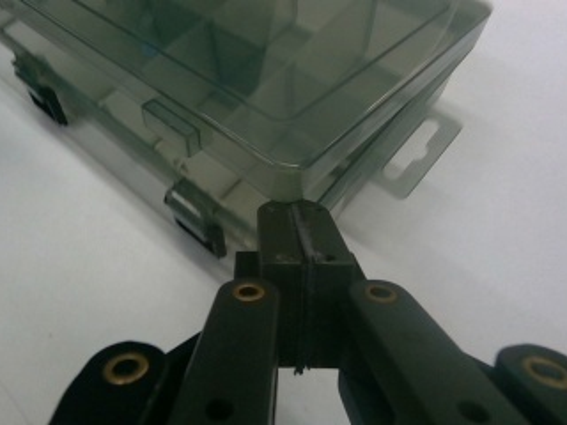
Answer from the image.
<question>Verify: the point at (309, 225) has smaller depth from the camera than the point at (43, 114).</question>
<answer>Yep</answer>
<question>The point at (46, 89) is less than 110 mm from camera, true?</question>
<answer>Nope</answer>
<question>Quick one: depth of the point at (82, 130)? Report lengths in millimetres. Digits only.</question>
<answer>200</answer>
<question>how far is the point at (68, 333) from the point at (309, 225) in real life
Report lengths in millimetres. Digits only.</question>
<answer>123</answer>
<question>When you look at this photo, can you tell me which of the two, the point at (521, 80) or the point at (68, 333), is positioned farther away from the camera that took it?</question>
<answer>point at (521, 80)</answer>
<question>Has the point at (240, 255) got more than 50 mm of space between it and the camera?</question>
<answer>Yep</answer>
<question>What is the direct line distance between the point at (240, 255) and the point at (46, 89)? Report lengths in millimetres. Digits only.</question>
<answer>154</answer>
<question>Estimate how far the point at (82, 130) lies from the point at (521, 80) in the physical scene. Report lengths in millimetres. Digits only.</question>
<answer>232</answer>
